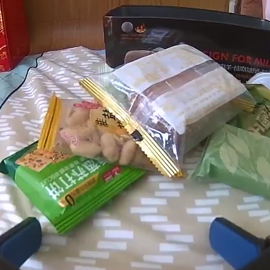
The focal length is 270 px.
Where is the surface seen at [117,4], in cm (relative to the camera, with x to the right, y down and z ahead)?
(-2.9, -22.1, 42.0)

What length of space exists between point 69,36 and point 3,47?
0.437ft

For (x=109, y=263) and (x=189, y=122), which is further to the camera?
(x=189, y=122)

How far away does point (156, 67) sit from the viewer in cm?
18.3

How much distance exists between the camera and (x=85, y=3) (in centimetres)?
41.4

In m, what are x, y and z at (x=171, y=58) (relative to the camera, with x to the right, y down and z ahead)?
(0.027, -0.056, 0.191)

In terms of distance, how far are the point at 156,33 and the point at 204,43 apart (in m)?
0.046

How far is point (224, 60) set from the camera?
0.247 meters

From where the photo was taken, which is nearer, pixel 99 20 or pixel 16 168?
pixel 16 168

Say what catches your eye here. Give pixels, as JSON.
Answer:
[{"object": "black box", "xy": [198, 42]}]

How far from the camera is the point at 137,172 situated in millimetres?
169

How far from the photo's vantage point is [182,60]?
0.630ft

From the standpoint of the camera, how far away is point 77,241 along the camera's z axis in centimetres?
13.4

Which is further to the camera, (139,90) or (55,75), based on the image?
(55,75)

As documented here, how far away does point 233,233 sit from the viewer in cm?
10.7

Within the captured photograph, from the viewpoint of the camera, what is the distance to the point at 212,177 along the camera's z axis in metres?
0.166

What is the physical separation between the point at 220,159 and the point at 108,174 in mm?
69

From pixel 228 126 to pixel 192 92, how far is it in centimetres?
4.3
